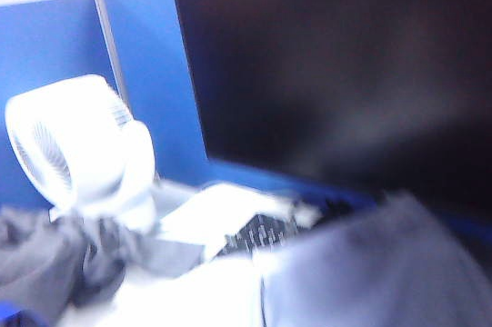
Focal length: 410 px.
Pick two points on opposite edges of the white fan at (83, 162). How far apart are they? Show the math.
Actual size ≈ 23.9 cm
Endpoints: (30, 181), (151, 140)
Size in pixels = √((151 - 30)² + (181 - 140)²) = 128 px
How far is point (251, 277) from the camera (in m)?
0.462
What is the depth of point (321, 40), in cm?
45.6
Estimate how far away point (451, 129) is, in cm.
42.8
